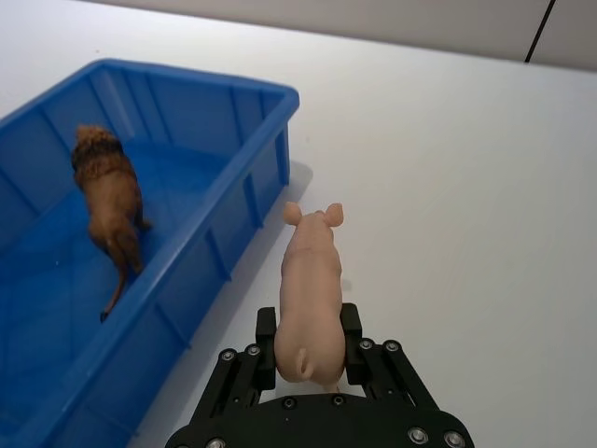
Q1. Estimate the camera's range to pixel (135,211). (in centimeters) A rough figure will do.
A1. 24 centimeters

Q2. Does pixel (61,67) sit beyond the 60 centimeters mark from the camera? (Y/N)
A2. N

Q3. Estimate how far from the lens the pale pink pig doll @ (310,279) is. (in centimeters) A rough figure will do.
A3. 16 centimeters

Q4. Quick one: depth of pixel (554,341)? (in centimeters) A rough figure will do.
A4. 20 centimeters

